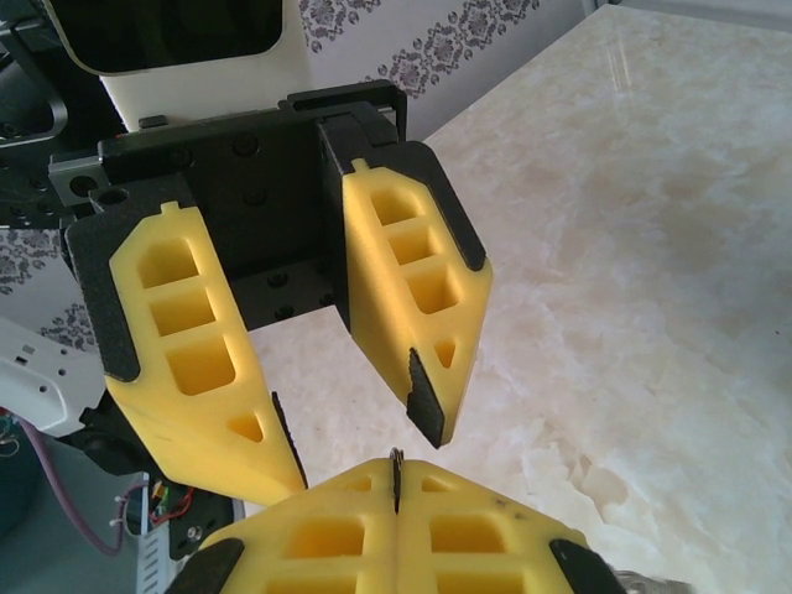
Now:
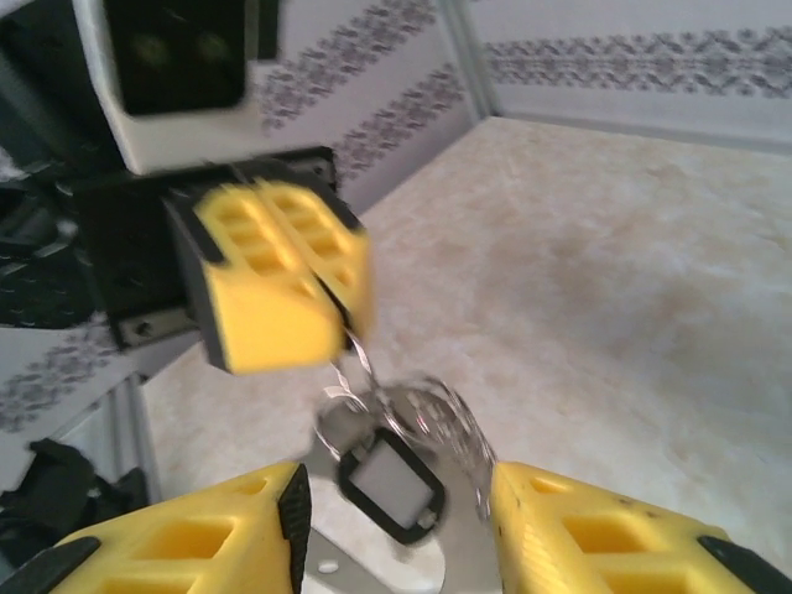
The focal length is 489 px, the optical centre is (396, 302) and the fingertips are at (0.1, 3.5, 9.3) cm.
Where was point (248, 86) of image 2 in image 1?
[284, 20]
